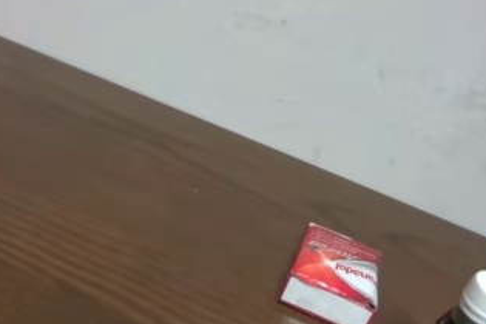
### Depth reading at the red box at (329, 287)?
around 0.366 metres

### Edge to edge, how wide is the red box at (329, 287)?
around 0.065 metres

